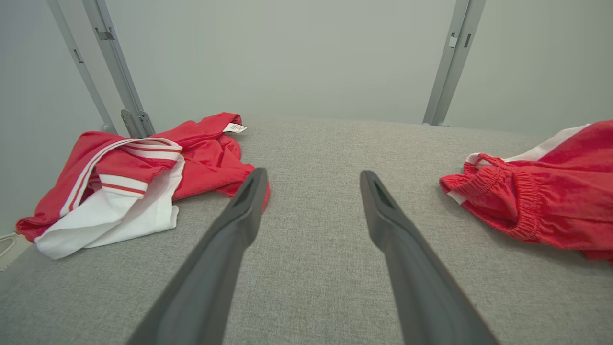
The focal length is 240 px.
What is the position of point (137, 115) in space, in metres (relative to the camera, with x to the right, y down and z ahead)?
(-0.575, -0.170, 0.780)

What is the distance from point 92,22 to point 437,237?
3.068 ft

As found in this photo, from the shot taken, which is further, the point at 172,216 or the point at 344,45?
the point at 344,45

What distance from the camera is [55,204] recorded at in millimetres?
216

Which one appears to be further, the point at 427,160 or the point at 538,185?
the point at 427,160

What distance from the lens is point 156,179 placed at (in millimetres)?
265

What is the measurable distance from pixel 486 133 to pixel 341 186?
0.322 meters

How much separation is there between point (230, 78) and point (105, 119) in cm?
38.6

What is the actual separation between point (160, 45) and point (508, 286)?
875mm

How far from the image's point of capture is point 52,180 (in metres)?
0.534

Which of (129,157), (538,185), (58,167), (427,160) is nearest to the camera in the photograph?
(538,185)

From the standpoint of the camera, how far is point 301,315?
0.171 meters

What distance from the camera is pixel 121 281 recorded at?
0.190 metres

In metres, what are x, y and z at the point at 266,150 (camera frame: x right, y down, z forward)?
(-0.058, -0.023, 0.342)

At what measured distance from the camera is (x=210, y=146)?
0.328 m

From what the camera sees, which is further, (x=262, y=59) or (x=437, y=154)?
(x=262, y=59)

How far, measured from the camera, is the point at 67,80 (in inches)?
21.80

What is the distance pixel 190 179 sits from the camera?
26.7cm

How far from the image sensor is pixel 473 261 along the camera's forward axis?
19.8 centimetres

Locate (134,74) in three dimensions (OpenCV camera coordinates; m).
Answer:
(-0.537, -0.287, 0.712)

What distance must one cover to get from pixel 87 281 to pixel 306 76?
628 millimetres

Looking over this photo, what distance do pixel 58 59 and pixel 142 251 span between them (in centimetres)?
64.0

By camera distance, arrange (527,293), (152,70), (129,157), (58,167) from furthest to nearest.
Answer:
(152,70), (58,167), (129,157), (527,293)
